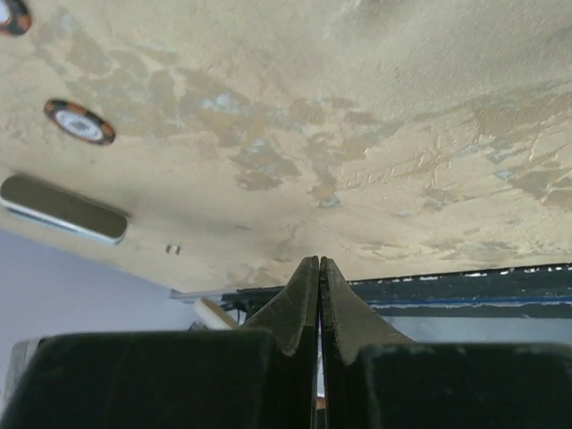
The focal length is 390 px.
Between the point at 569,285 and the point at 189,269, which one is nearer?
the point at 569,285

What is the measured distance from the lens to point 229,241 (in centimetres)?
39.4

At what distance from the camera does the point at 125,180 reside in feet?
1.037

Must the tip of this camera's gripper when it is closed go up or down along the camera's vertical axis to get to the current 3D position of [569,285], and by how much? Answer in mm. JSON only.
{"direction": "down", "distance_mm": 27}

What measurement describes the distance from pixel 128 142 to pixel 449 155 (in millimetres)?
196

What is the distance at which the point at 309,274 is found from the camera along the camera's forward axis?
12.1cm

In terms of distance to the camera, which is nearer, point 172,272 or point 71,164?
point 71,164

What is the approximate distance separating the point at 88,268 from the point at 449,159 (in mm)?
698

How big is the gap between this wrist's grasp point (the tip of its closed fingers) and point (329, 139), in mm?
84

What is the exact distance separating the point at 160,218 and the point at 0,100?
6.30 inches

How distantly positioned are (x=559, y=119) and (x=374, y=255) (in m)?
0.202

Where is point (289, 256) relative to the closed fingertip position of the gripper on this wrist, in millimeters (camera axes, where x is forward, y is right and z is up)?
(241, -9, -13)

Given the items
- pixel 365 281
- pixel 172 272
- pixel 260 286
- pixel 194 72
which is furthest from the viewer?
pixel 172 272

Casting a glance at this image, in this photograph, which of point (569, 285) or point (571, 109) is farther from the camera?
point (569, 285)

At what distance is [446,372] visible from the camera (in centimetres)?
3.0

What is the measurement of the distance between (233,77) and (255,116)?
0.026 m

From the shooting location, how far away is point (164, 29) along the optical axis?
0.161 meters

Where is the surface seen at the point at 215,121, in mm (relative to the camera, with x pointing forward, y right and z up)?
(211, -37, 49)

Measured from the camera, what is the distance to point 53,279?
0.686 metres

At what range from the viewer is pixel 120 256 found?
1.925 feet

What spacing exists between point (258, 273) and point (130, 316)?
0.388 metres

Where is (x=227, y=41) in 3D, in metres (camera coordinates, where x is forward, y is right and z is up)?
(0.158, -0.023, 0.069)

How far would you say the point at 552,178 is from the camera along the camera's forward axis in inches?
6.99

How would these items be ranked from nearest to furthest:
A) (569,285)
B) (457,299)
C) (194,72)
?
1. (194,72)
2. (569,285)
3. (457,299)

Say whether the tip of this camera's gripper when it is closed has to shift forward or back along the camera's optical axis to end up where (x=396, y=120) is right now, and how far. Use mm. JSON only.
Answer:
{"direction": "forward", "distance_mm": 24}

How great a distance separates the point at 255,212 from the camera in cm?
30.9

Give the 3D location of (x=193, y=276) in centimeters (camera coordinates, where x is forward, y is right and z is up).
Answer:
(59.0, -13.6, -9.2)
